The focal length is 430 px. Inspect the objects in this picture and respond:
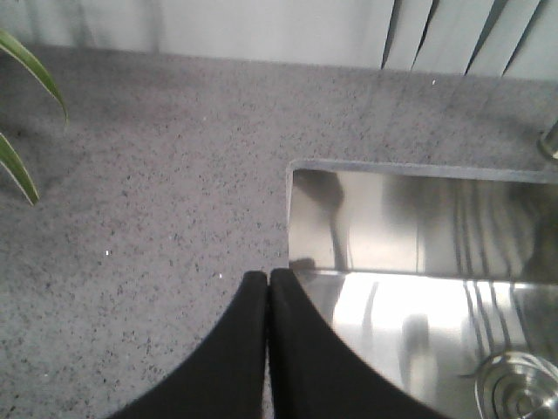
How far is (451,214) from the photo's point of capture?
19.38 inches

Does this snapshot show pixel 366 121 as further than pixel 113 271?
Yes

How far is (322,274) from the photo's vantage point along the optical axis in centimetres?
56.7

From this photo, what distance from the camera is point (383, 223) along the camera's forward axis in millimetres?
504

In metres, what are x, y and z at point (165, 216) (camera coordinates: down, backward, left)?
(0.022, -0.380, 0.093)

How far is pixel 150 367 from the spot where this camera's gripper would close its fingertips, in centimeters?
21.4

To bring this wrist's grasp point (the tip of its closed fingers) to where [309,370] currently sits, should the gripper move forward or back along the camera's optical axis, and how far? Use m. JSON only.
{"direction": "back", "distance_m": 0.050}

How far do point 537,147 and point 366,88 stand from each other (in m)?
0.200

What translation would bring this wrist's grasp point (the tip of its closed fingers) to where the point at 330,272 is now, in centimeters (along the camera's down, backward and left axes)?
(7.6, -44.6, -7.9)

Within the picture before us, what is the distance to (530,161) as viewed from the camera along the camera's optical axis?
0.462m

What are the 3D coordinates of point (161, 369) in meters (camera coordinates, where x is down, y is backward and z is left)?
(0.121, -0.295, 0.075)

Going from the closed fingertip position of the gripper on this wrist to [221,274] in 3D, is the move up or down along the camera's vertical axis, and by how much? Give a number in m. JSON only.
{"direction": "down", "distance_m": 0.036}

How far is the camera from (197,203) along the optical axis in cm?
39.3

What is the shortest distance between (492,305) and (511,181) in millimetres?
195

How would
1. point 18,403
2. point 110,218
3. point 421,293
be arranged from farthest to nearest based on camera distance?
1. point 421,293
2. point 110,218
3. point 18,403

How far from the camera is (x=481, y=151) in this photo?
0.467m

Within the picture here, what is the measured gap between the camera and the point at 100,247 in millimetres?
356

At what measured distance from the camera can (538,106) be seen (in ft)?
1.730

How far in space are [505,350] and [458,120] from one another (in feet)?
0.942

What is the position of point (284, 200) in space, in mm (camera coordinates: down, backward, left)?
(8, -402, -13)

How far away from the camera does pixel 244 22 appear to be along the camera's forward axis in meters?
0.523

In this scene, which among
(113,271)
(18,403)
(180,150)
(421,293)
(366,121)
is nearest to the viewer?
(18,403)

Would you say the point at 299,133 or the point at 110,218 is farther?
the point at 299,133

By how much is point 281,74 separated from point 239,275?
0.952 ft

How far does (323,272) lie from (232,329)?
1.622 ft

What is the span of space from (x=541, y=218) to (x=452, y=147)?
0.139 m
